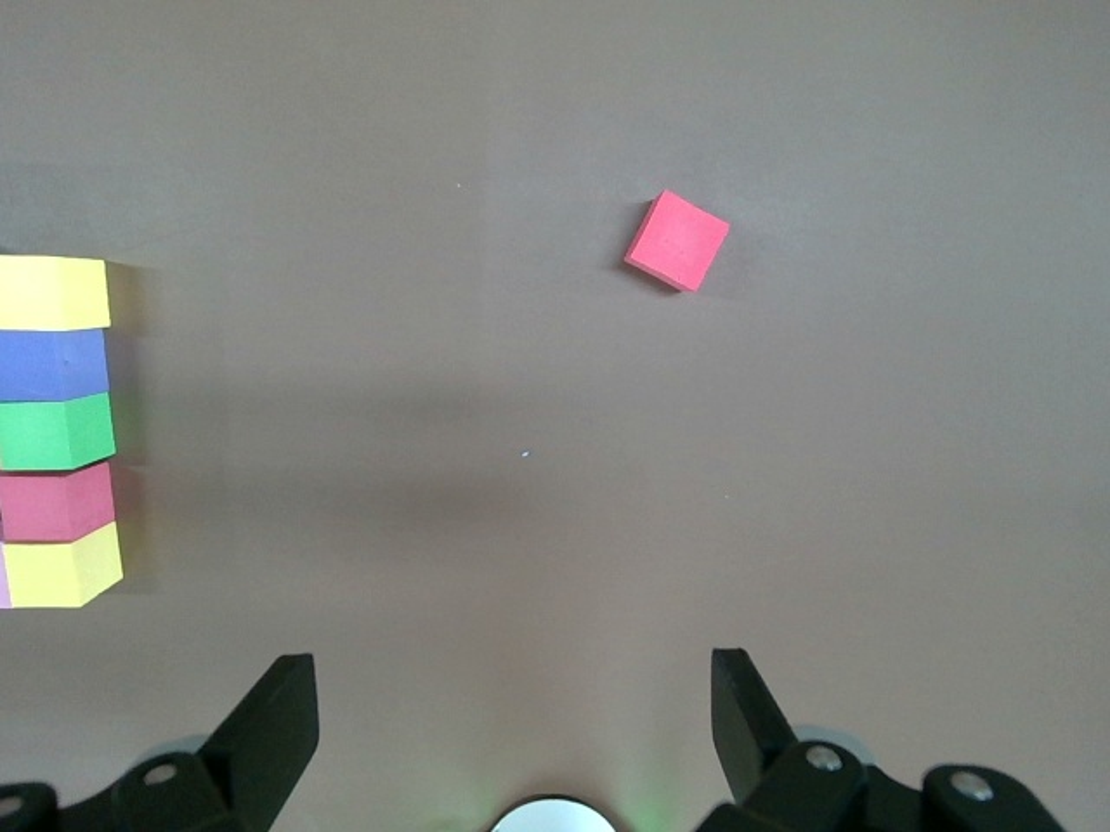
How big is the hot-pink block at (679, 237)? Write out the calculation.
True size ≈ 6.4 cm
Edges: (658, 278), (696, 206)
Size in the image = √((696 − 658)² + (278 − 206)²) = 81 px
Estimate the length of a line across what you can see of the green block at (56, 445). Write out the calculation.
True size ≈ 5.8 cm
Edges: (53, 403), (59, 470)
Size in the image = √((59 − 53)² + (470 − 403)²) = 67 px
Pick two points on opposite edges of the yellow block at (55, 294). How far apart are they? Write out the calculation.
True size ≈ 5.9 cm
Edges: (55, 257), (55, 330)
Size in the image = 330 − 257 = 73 px
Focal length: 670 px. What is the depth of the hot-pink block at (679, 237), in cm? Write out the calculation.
Distance = focal length × true size / size in the image = 670 × 6.4 / 81 = 52.9 cm
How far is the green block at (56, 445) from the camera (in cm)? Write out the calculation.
Distance = focal length × true size / size in the image = 670 × 5.8 / 67 = 58.0 cm
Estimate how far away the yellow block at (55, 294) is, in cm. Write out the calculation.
Distance = focal length × true size / size in the image = 670 × 5.9 / 73 = 54.2 cm
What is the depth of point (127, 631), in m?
0.67
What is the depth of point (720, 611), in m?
0.66
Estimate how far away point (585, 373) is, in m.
0.62
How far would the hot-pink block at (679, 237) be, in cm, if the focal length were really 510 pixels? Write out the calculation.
Distance = focal length × true size / size in the image = 510 × 6.4 / 81 = 40.3 cm
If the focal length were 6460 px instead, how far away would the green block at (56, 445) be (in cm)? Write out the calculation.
Distance = focal length × true size / size in the image = 6460 × 5.8 / 67 = 559.2 cm
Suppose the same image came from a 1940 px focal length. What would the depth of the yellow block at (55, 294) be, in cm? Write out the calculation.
Distance = focal length × true size / size in the image = 1940 × 5.9 / 73 = 156.8 cm
